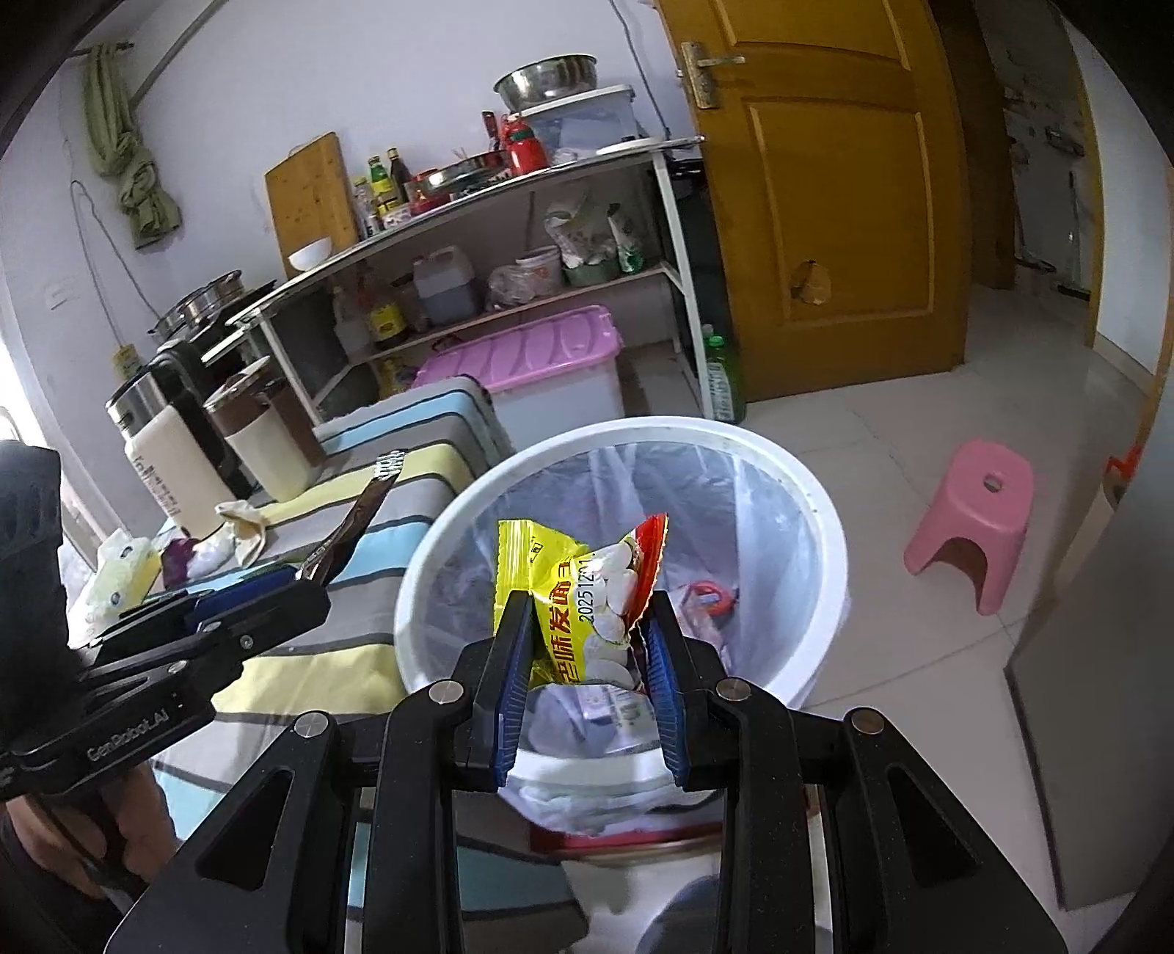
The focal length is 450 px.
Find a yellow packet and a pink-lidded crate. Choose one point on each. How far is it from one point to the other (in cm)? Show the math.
Yellow packet: pixel (588, 594), depth ≈ 10.6 cm
Pink-lidded crate: pixel (552, 379), depth ≈ 93.8 cm
Difference across the image ≈ 27.6 cm
Depth difference = 93.8 − 10.6 = 83.2 cm
Distance = √(difference across the image² + depth difference²) = √(27.6² + 83.2²) = 87.7 cm
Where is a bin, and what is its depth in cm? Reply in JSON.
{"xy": [752, 521], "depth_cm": 27.6}
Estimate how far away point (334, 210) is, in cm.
102.8
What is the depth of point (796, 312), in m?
1.02
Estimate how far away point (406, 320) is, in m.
1.22
